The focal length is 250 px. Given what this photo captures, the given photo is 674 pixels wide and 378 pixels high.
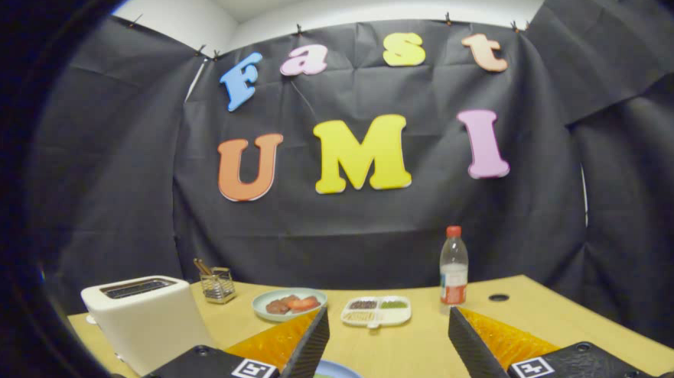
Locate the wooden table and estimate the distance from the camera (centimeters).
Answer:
[404, 365], 27.4 centimeters

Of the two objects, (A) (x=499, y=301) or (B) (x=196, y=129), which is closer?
(A) (x=499, y=301)

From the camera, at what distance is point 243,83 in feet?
3.541

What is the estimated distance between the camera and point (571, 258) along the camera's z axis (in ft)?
1.923

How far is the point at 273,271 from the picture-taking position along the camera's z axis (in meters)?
0.892

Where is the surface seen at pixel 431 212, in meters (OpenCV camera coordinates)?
(0.325, 0.094, 0.809)

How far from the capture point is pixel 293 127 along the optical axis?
992mm

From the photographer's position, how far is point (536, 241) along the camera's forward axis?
2.221 ft

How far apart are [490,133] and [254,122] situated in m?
0.995

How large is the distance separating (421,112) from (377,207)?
18.01 inches

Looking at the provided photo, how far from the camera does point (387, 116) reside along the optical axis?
0.908 meters

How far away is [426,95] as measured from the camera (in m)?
0.887

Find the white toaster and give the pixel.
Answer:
[144, 321]

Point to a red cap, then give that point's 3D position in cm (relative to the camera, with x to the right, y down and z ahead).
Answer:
[454, 231], at (24.3, 10.3, 46.6)

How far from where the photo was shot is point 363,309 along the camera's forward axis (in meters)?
0.513

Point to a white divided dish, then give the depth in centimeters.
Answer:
(377, 310), 49.6 centimeters

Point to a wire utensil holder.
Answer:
(218, 283)

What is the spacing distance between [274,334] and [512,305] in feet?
1.752

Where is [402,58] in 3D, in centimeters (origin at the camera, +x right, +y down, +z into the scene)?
(25.1, -67.8, 92.7)

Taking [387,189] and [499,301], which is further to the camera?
[387,189]

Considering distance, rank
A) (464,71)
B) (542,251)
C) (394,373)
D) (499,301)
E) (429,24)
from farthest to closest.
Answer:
1. (429,24)
2. (464,71)
3. (542,251)
4. (499,301)
5. (394,373)

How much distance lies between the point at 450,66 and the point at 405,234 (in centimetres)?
84.9
